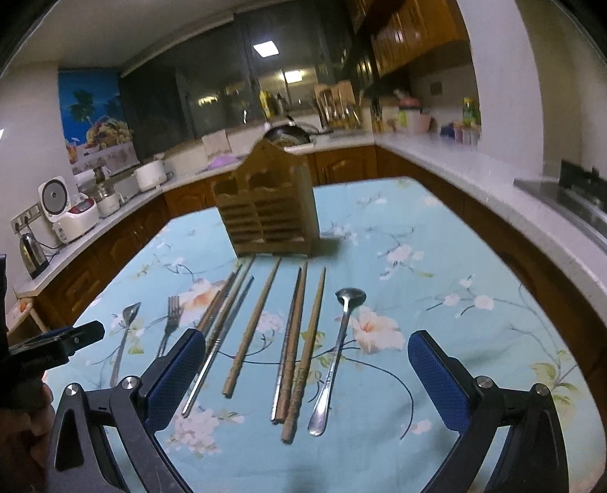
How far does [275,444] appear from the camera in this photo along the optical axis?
0.140m

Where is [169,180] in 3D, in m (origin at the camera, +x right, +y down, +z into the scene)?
(-1.125, -0.569, 1.778)

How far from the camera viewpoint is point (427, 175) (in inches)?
25.37

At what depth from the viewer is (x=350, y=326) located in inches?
9.31

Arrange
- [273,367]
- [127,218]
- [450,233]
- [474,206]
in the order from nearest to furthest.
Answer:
[273,367] < [450,233] < [474,206] < [127,218]

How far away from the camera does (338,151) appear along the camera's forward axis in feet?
4.247

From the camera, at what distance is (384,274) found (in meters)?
0.297

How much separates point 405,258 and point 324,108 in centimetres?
152.0

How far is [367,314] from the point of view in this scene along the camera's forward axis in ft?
0.806

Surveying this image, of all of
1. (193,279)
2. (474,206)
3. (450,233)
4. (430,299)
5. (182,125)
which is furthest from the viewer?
(182,125)

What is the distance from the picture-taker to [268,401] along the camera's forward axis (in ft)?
0.580

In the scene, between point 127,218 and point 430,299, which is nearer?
point 430,299

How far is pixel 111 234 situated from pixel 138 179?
2.693 ft

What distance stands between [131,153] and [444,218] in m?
2.602

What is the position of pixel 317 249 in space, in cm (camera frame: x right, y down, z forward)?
(2.2, 0.4, 38.8)

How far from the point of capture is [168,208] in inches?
59.75

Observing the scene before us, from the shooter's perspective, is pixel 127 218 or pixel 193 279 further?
pixel 127 218

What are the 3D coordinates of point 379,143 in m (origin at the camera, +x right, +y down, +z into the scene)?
(0.392, -0.538, 1.140)

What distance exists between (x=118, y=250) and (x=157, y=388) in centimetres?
135.9

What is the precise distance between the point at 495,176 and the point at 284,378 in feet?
1.915

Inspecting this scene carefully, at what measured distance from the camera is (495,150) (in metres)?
0.605

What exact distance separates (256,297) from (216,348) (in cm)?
9.0

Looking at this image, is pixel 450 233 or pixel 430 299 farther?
pixel 450 233
